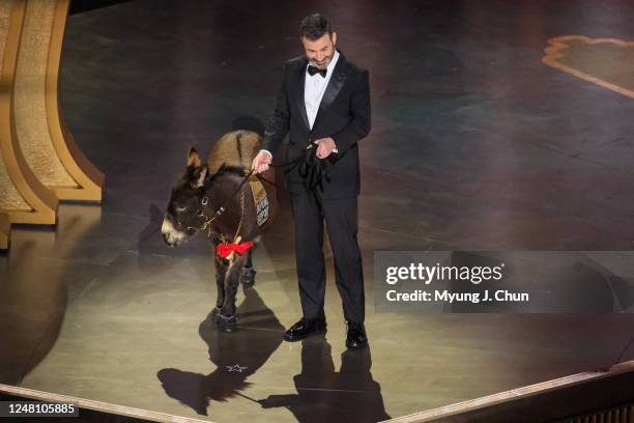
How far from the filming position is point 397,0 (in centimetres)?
2578

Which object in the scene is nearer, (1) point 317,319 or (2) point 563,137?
(1) point 317,319

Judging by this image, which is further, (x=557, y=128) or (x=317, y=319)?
(x=557, y=128)

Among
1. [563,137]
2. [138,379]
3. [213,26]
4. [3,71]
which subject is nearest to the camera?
[138,379]

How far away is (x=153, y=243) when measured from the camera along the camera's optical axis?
14.9 m

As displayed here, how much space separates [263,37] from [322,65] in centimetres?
1144

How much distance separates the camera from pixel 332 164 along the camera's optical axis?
1178 cm

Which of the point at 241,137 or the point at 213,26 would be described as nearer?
the point at 241,137

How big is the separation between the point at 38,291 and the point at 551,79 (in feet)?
26.5

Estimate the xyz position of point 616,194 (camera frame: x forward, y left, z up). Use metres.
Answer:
(16.34, -1.80, 0.10)

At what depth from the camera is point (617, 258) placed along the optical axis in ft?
47.1

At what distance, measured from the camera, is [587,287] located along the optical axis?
13.7 m

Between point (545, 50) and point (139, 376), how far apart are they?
11.2 m

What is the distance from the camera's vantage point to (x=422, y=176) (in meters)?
16.9

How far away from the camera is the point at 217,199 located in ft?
39.6

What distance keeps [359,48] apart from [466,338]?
10.0m

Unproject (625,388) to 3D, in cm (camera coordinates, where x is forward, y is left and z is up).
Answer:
(1137, -129, -74)

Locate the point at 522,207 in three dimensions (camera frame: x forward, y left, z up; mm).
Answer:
(15852, -1199, 21)

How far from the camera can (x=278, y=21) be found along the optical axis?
940 inches

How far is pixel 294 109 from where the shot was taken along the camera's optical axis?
1191 centimetres

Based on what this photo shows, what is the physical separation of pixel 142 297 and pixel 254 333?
3.26ft

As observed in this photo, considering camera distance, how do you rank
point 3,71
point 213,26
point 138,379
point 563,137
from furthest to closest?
point 213,26 > point 563,137 > point 3,71 > point 138,379

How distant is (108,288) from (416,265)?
1.56 meters
